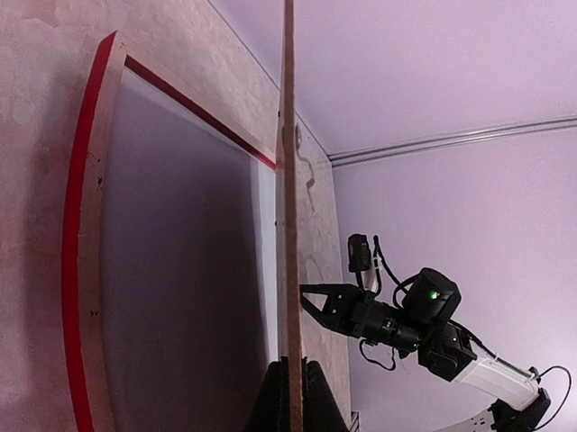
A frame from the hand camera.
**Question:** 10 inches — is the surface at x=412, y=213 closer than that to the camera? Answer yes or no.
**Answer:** No.

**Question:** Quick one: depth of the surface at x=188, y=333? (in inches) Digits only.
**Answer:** 8.9

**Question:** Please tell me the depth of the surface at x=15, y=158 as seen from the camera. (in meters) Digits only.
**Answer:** 0.125

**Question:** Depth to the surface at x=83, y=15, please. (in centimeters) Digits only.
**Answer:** 16.6

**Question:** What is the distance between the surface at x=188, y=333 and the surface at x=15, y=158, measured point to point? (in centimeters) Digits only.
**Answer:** 17.2

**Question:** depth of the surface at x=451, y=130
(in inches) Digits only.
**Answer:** 30.7

